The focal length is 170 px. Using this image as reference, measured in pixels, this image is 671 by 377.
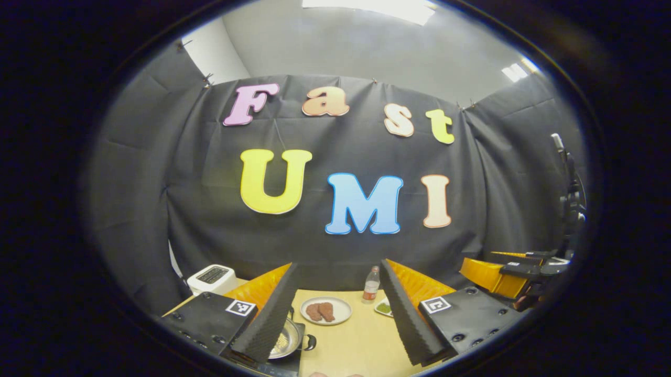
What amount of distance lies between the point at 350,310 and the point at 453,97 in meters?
2.724

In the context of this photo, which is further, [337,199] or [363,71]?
[363,71]

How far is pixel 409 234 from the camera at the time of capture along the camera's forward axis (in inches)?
31.12

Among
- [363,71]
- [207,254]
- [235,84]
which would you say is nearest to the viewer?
[207,254]

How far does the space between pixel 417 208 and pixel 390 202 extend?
0.164 meters

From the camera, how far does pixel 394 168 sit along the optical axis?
827mm

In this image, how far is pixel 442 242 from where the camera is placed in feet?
2.611

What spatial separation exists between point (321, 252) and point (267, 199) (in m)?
0.381

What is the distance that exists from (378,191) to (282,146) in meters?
0.537

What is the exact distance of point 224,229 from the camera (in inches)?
27.15

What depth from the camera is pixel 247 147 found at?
0.751m

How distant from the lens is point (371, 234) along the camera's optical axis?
773 mm

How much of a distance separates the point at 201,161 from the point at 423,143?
50.60 inches

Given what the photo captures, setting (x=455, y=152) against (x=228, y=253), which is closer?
(x=228, y=253)

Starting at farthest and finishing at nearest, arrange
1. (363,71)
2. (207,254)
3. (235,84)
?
(363,71) → (235,84) → (207,254)

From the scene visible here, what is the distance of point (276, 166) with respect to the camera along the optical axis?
0.762m

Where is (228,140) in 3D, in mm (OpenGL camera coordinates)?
(-576, 308, -736)

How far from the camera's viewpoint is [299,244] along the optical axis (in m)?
0.742

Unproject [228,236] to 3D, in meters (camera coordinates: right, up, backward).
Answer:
(-0.540, -0.261, -0.692)

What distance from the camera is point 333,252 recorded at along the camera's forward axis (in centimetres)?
75.7

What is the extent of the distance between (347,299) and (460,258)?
0.789 metres

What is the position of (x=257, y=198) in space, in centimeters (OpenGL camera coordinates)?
(-36.3, -3.9, -72.3)
